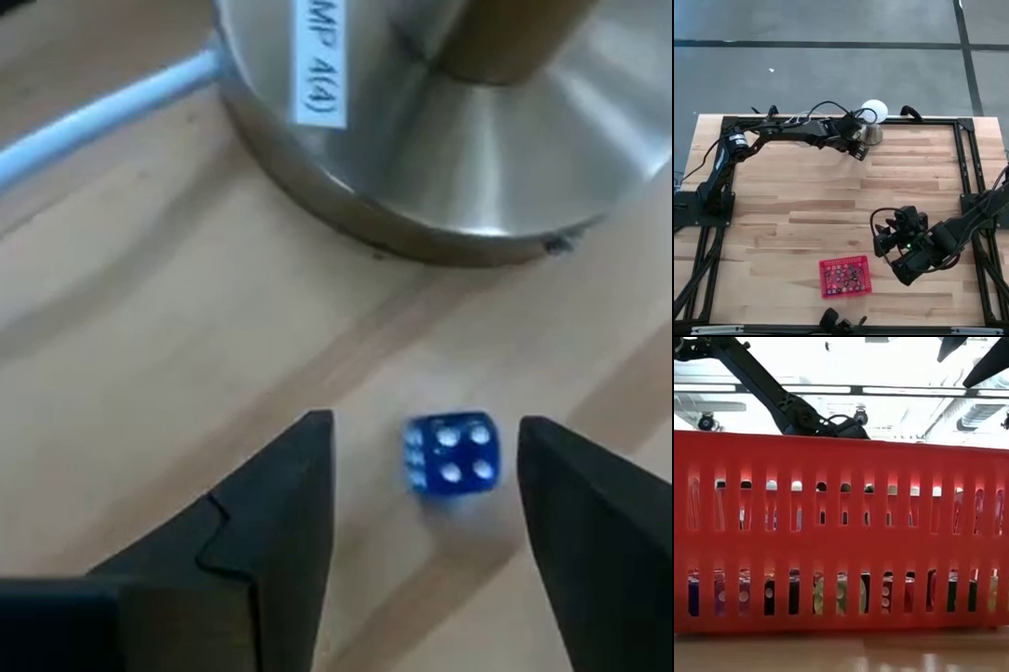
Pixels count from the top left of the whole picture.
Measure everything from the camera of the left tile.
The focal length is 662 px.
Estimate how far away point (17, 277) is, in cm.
11.4
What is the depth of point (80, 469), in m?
0.111
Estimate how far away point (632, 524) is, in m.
0.069
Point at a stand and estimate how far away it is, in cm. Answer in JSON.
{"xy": [455, 90], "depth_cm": 11.8}
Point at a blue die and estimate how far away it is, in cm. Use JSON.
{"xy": [453, 458], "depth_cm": 11.3}
